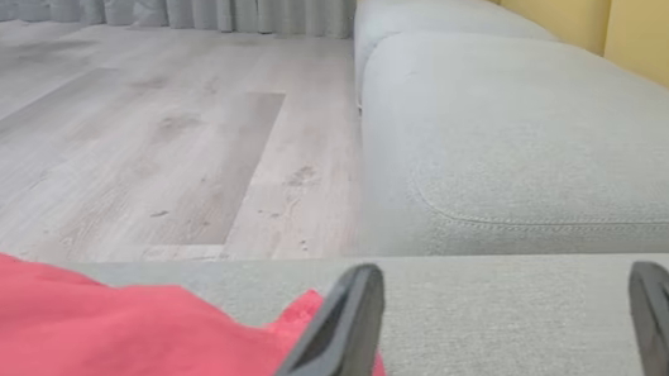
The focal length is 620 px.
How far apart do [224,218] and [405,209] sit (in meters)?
0.803

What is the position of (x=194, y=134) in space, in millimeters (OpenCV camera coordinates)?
(-376, -145, 1919)

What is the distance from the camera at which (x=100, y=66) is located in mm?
2730

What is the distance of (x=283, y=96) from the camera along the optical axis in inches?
91.99

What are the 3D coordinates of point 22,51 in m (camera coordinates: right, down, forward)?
(-1.220, -0.541, 2.923)

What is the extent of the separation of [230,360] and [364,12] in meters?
2.188

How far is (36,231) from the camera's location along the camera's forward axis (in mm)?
1341

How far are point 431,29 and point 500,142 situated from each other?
0.990 meters

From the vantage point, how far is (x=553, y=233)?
1.812 ft

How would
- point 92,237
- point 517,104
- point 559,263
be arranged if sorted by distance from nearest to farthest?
point 559,263 < point 517,104 < point 92,237

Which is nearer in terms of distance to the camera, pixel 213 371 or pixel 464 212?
pixel 213 371

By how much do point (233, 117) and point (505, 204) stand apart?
161.3 centimetres

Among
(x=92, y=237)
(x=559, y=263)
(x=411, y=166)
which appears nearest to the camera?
(x=559, y=263)

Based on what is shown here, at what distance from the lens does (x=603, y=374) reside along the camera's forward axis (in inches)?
10.35

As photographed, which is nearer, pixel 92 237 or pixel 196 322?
pixel 196 322

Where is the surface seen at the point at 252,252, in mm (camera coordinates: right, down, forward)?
(-146, 123, 1234)

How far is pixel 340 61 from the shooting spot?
9.821 feet

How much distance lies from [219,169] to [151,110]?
57.8 cm

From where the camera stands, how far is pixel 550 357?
281 millimetres

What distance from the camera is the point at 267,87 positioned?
8.130 ft

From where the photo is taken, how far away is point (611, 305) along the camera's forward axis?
325 millimetres

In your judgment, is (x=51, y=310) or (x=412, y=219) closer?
(x=51, y=310)

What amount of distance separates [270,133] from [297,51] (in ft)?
4.463
